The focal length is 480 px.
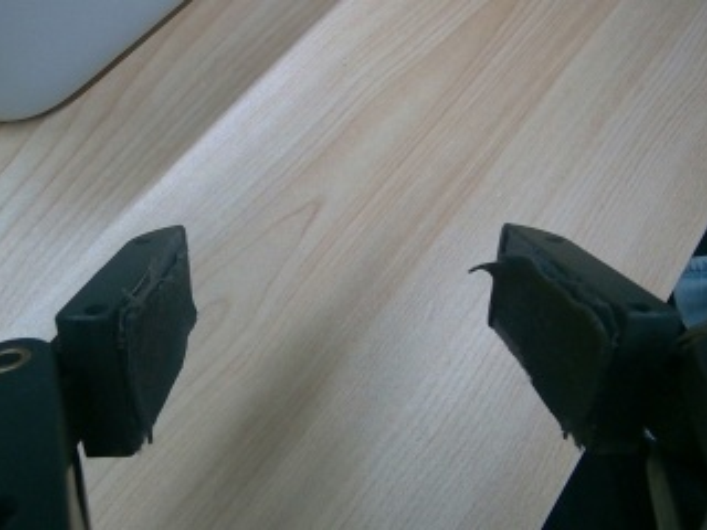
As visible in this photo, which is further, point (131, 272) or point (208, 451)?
point (208, 451)

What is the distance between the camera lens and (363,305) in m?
0.17

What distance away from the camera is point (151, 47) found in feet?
0.59

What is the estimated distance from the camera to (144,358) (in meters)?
0.07

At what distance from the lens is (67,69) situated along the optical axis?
15.6 centimetres

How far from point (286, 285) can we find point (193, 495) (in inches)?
2.84

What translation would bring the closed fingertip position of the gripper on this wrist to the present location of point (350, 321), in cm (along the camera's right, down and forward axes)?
(0.0, 1.2, 5.2)

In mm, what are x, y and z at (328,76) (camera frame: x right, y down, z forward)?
(-11, -76, 192)

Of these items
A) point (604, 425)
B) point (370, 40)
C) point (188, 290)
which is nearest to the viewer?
point (604, 425)

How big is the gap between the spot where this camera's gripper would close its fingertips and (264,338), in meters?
0.06

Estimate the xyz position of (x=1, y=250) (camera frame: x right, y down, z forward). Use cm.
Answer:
(-11.8, -0.5, 15.0)

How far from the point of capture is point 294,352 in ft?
0.53

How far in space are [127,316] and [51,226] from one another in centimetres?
11.2

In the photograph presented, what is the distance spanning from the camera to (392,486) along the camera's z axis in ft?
0.51

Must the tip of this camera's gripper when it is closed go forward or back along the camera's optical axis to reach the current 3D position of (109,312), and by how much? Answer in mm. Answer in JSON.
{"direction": "back", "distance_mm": 46}

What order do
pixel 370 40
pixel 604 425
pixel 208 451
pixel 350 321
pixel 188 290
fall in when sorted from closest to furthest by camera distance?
pixel 604 425 → pixel 188 290 → pixel 208 451 → pixel 350 321 → pixel 370 40

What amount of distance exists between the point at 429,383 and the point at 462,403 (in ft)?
0.04

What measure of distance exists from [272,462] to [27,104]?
146 mm

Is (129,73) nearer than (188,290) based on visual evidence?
No

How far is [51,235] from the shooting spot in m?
0.15

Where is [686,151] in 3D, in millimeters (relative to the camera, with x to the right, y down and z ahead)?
(139, -48, 213)

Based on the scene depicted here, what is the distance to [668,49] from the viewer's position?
0.749 feet

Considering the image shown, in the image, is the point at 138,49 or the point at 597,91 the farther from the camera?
the point at 597,91

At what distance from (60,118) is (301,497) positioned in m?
0.16

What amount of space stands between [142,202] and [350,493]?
120mm

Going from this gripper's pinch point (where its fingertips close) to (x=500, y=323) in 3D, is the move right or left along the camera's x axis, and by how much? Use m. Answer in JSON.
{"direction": "right", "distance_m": 0.032}

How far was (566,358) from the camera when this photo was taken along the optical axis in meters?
0.08
